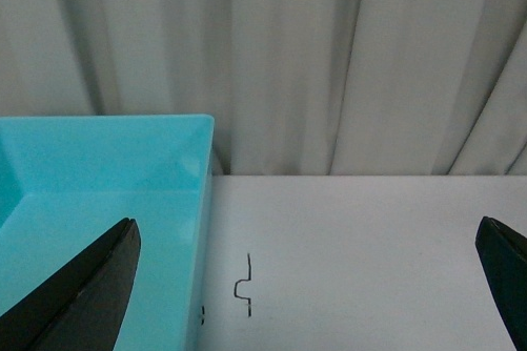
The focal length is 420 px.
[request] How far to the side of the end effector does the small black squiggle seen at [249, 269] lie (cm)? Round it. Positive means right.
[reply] -2
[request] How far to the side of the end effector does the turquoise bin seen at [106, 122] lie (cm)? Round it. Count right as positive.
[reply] -18
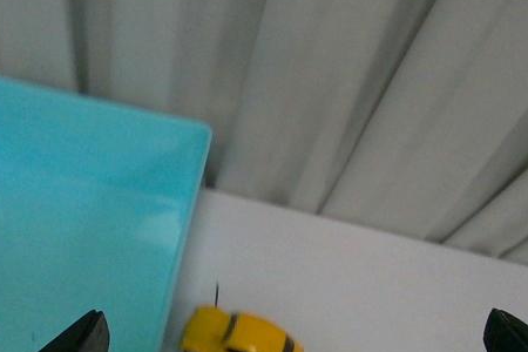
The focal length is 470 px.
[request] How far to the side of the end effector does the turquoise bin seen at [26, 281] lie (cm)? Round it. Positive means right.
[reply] -20
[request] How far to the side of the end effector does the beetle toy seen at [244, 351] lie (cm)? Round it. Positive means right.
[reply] -1
